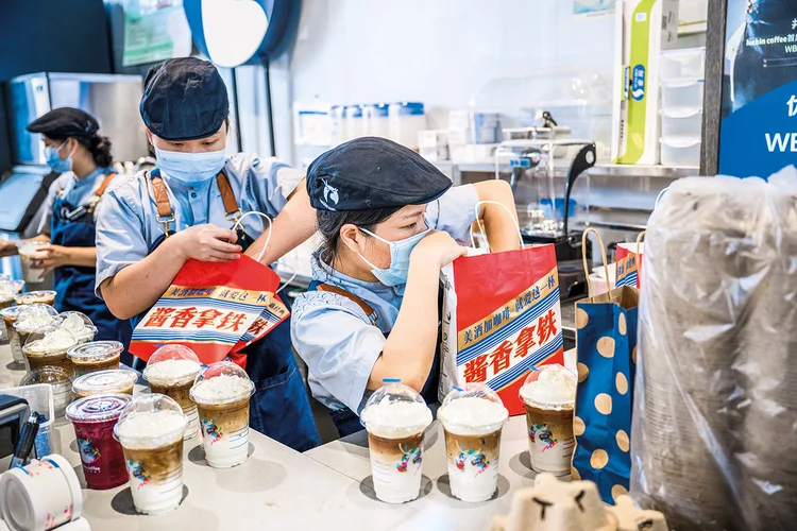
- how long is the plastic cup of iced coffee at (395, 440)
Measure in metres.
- Judging from the image, the plastic cup of iced coffee at (395, 440) is about 0.18 metres long.
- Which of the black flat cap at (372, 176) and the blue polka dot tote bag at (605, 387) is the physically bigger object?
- The larger object between the black flat cap at (372, 176) and the blue polka dot tote bag at (605, 387) turns out to be the blue polka dot tote bag.
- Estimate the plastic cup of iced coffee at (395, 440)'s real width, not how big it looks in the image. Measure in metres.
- The plastic cup of iced coffee at (395, 440) has a width of 0.08 metres.
